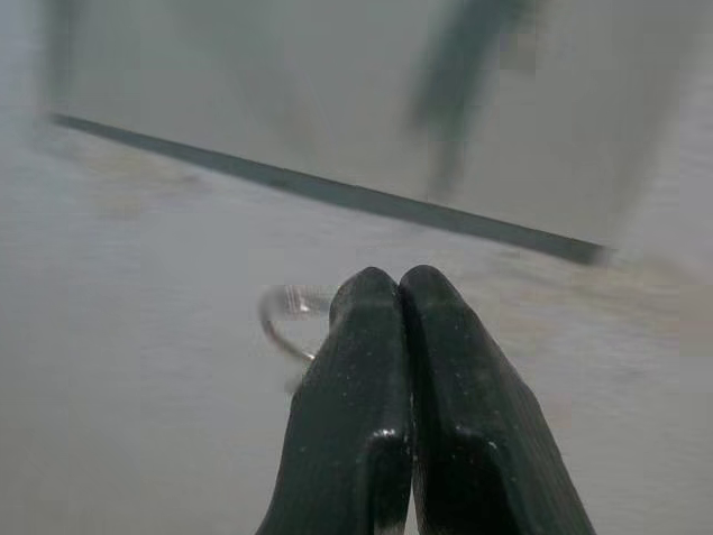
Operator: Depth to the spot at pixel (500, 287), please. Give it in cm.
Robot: Estimated at 22.4 centimeters.
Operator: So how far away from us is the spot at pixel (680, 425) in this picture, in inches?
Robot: 8.9 inches from the camera.
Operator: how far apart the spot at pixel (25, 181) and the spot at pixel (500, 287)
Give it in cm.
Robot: About 30.1 centimeters.
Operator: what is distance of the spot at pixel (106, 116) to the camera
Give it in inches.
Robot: 10.1 inches from the camera.
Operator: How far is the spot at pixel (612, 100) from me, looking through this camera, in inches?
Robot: It's about 7.1 inches away.
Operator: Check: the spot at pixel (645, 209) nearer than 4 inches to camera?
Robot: No.
